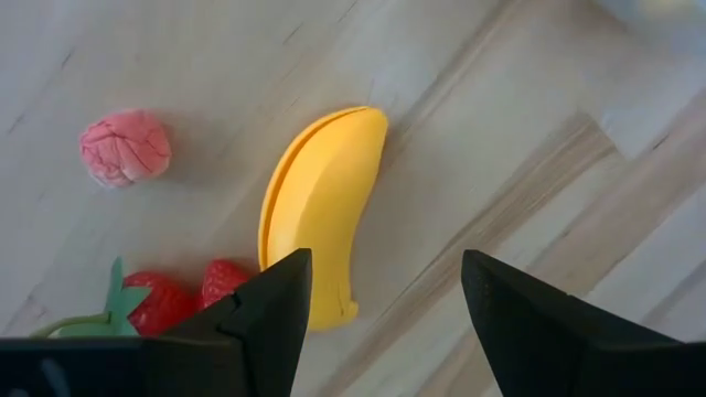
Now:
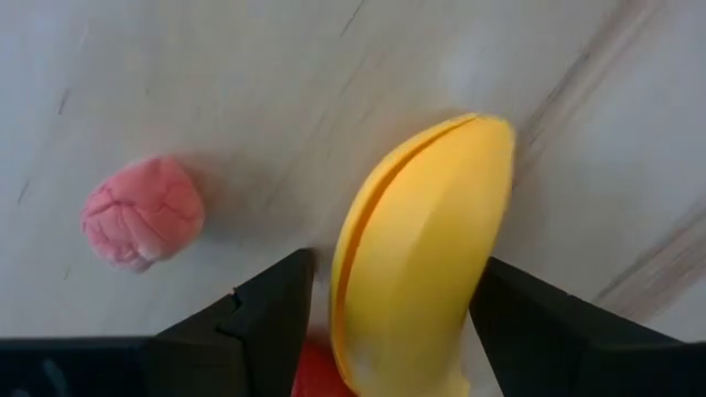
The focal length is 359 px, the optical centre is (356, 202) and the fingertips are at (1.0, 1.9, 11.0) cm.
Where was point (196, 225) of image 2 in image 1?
[166, 162]
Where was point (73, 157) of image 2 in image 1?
[68, 101]
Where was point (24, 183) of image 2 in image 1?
[20, 114]
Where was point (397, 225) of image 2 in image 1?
[301, 181]
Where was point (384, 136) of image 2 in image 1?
[308, 114]
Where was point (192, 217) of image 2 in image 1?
[164, 155]
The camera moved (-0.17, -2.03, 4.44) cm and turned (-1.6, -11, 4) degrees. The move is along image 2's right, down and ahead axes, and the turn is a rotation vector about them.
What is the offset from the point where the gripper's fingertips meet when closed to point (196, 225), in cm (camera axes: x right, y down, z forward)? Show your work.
In image 1: (166, 162)
Lens distortion: small
Without the rotation = (166, 162) rotated by (1.6, 11, -4) degrees = (244, 165)
Shift in y = 165 − 225 = -60 px
Pixels from centre = 165 − 202 = -37 px
Depth = (focal length × move down − pixels from centre × move ahead) ÷ shift = (359 × (-2.03) − (-37) × 4.44) ÷ (-60) = (-728.77 − (-164.28)) ÷ (-60) = -564.49 ÷ (-60) = 9.4 cm
Right of the camera = (x − centre x) × depth ÷ focal length = (196 − 356) × 9.4 ÷ 359 = -4.2 cm
Down from the camera = (y − centre y) × depth ÷ focal length = (225 − 202) × 9.4 ÷ 359 = 0.6 cm
From the fingertips = (right, down, depth) − fingertips = (-4.2, 0.6, 9.4) − (1.0, 1.9, 11.0) = (-5.2, -1.3, -1.6) cm
Is that point where the fingertips would close? no
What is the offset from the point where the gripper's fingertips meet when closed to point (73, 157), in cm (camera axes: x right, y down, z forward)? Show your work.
In image 1: (68, 101)
Lens distortion: small
Without the rotation = (68, 101) rotated by (1.6, 11, -4) degrees = (160, 119)
Shift in x = 160 − 73 = 87 px
Pixels from centre = 160 − 356 = -196 px
Depth = (focal length × move right − pixels from centre × move ahead) ÷ shift = (359 × (-0.17) − (-196) × 4.44) ÷ 87 = (-61.03 − (-870.24)) ÷ 87 = 809.21 ÷ 87 = 9.3 cm
Right of the camera = (x − centre x) × depth ÷ focal length = (73 − 356) × 9.3 ÷ 359 = -7.3 cm
Down from the camera = (y − centre y) × depth ÷ focal length = (157 − 202) × 9.3 ÷ 359 = -1.2 cm
From the fingertips = (right, down, depth) − fingertips = (-7.3, -1.2, 9.3) − (1.0, 1.9, 11.0) = (-8.3, -3.1, -1.7) cm
Is that point where the fingertips would close? no
